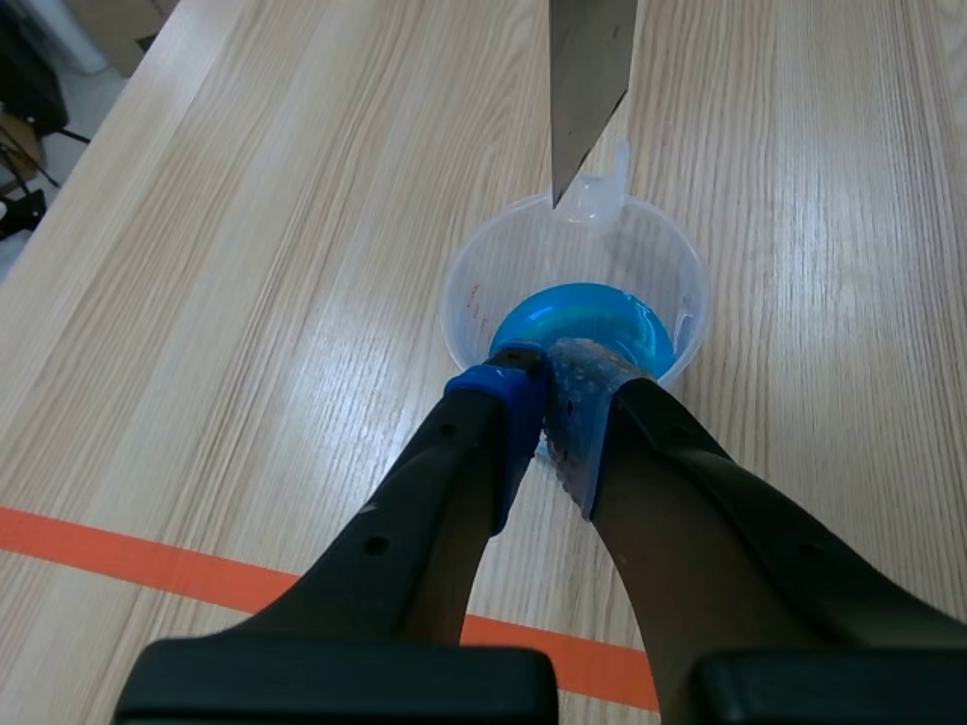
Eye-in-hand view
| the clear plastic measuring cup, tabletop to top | 0.088 m. |
